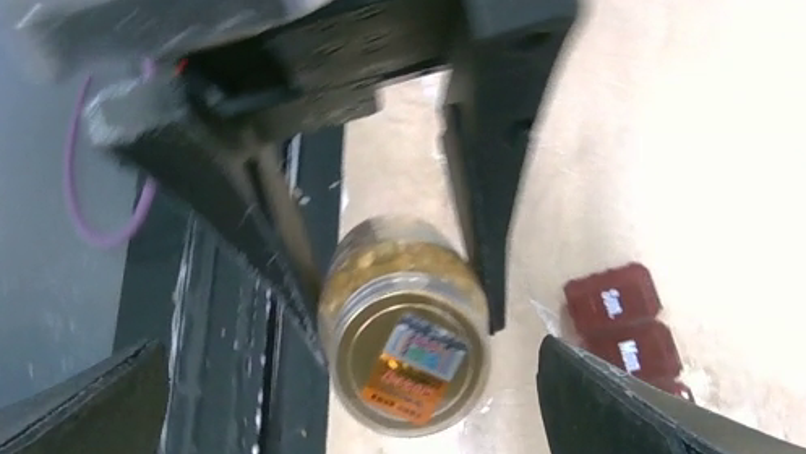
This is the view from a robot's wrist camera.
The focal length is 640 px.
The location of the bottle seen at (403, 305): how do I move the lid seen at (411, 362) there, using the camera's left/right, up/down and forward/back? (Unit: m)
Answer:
left 0.002, up 0.014, forward 0.000
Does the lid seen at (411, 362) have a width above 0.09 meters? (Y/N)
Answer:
N
